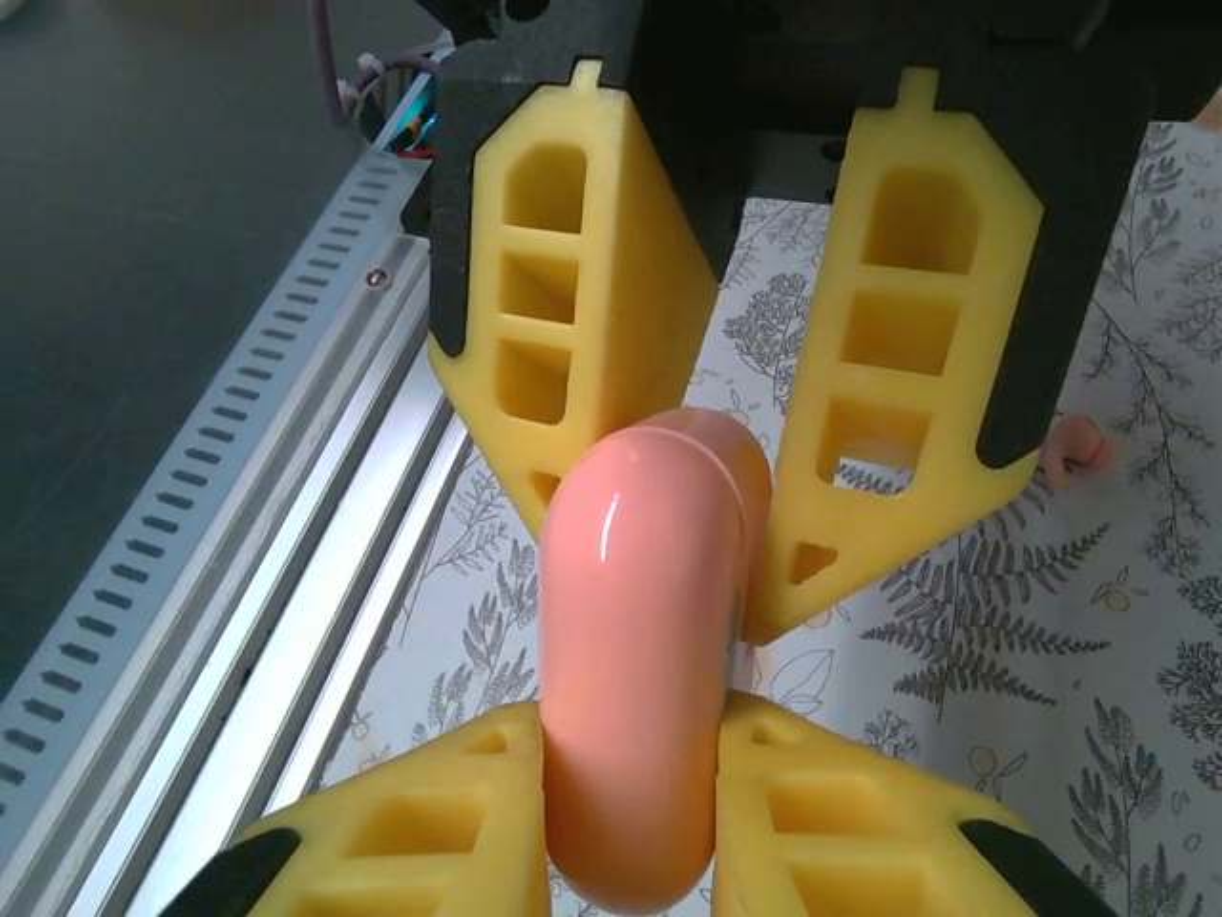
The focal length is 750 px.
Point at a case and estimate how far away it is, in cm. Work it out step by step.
Pixel: (640, 631)
Opposite edges: (540, 640), (727, 671)
Size in the image = √((727 − 540)² + (671 − 640)²) = 190 px
Actual size ≈ 2.0 cm
Depth = focal length × actual size ÷ size in the image = 750 × 2.0 ÷ 190 = 7.9 cm
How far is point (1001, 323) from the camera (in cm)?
7.4
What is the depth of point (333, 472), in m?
0.308
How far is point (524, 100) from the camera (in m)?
0.088
